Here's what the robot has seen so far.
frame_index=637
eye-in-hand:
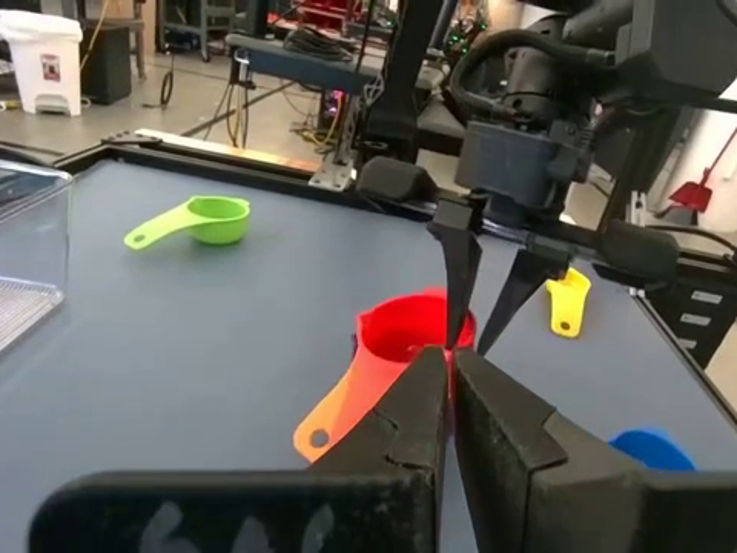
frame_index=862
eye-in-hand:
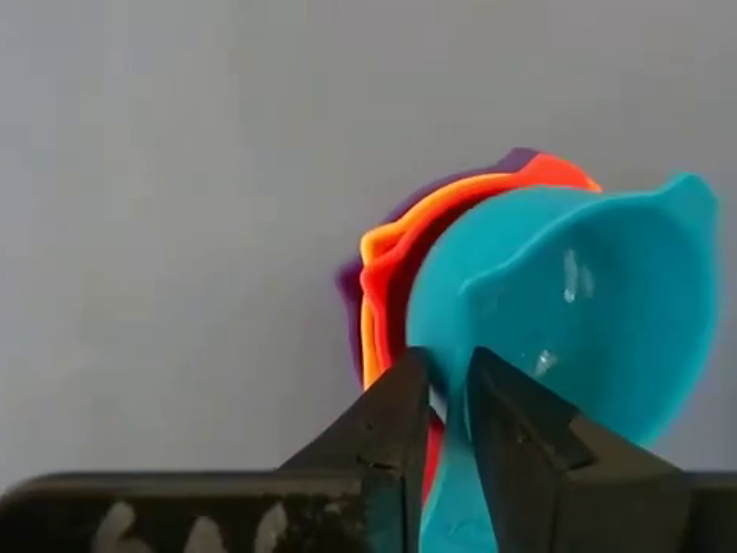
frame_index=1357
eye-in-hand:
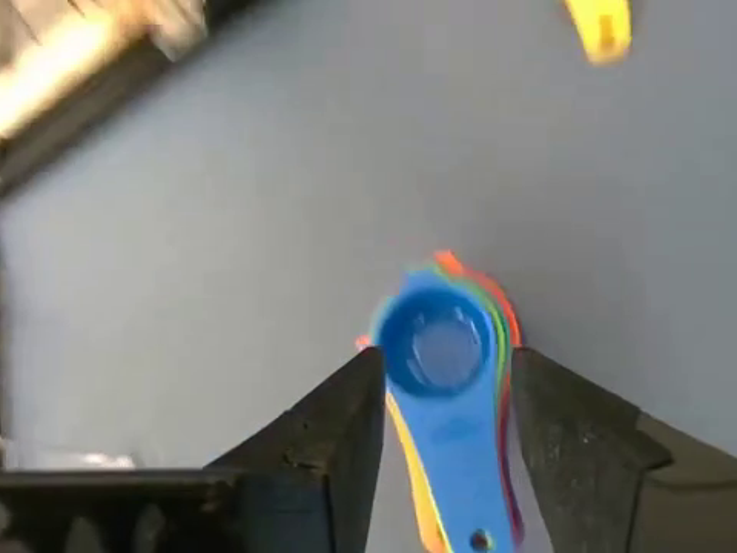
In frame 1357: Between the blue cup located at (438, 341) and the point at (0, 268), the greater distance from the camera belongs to the point at (0, 268).
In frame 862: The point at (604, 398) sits 0.119 meters from the camera.
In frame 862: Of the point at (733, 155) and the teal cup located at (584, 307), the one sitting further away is the point at (733, 155).
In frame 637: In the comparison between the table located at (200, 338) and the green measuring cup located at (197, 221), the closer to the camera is the table.
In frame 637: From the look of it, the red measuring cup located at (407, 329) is 0.343 meters from the camera.
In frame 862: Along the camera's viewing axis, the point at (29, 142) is 0.177 meters out.
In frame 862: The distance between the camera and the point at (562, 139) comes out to 0.190 meters.
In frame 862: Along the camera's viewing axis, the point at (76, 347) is 0.178 meters out.
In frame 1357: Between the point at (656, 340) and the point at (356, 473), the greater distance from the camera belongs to the point at (656, 340).
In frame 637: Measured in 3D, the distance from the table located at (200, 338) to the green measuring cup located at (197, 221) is 0.156 meters.
